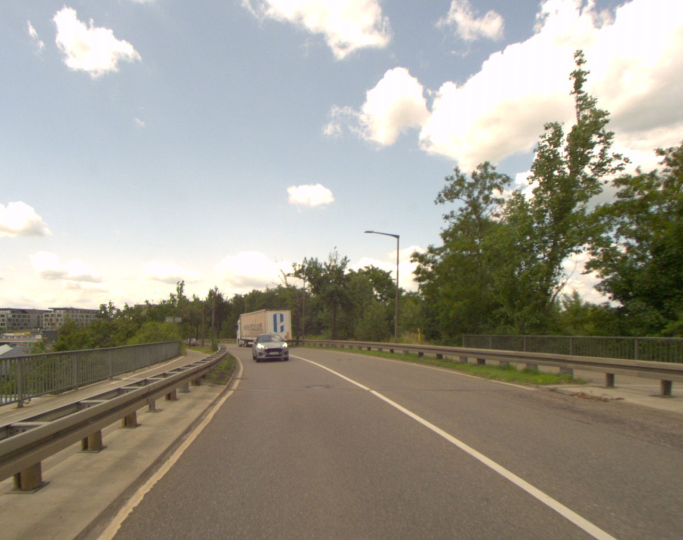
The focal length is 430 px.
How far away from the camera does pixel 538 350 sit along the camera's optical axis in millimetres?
17268

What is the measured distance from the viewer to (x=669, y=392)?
8078mm

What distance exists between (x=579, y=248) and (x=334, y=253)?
23.3 m

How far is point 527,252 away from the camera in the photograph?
674 inches

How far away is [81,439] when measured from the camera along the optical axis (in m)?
4.03

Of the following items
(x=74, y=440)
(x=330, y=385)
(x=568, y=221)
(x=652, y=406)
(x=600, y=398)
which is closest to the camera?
(x=74, y=440)

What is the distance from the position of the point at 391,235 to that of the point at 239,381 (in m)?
21.2

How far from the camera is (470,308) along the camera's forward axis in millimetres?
23550

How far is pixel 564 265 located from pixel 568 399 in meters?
9.87

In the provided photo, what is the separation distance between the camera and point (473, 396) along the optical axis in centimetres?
1008

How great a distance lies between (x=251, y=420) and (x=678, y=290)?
1535cm

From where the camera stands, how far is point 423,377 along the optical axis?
13.9 metres

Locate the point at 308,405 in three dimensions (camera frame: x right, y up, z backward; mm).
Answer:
(-748, -2994, -9155)

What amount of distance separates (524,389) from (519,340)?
770cm

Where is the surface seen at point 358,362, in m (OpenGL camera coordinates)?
(0.73, -4.46, -20.34)

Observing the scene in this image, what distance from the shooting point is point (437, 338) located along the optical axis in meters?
27.6

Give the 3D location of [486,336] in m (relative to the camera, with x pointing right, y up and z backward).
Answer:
(7.21, -3.43, -22.34)

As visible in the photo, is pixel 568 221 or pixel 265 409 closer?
pixel 265 409

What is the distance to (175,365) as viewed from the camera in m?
19.2

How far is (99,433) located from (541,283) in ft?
50.8

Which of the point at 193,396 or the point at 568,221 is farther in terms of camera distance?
the point at 568,221

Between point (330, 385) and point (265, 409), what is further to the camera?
point (330, 385)

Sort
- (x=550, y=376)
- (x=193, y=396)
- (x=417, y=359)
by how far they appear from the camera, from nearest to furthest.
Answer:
(x=193, y=396) < (x=550, y=376) < (x=417, y=359)
